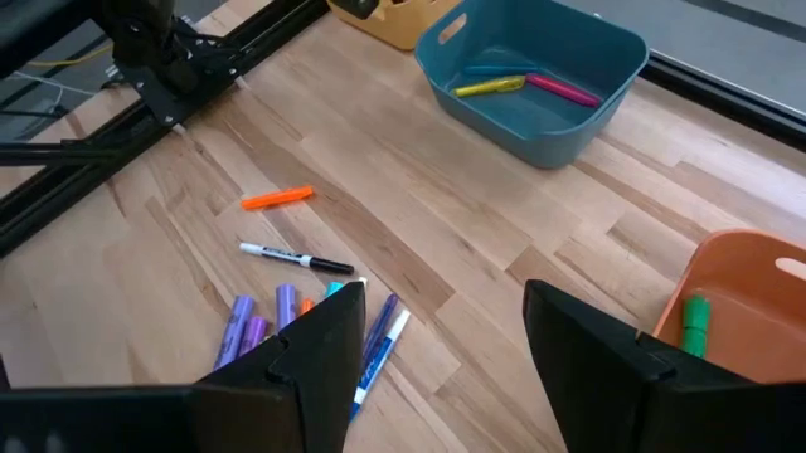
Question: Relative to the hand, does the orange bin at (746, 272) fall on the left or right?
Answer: right

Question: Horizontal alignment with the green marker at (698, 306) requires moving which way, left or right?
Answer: right

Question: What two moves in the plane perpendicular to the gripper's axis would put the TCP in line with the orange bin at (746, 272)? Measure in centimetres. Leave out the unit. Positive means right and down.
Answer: 24.8, 8.6

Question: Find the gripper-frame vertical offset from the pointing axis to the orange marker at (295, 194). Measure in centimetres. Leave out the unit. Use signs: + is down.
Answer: 7.3

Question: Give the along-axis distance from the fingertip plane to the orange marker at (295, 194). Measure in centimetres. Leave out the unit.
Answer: 35.5

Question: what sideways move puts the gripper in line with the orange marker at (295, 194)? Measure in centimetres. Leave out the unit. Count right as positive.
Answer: -14.4

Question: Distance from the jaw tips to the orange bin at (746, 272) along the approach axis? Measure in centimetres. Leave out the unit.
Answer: 18.4

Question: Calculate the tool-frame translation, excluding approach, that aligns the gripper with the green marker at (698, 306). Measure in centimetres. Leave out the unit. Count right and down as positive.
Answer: 21.8, 11.6

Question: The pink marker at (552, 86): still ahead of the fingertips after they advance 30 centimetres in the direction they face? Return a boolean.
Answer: true

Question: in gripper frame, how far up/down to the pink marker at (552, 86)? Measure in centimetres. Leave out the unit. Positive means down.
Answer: -4.4

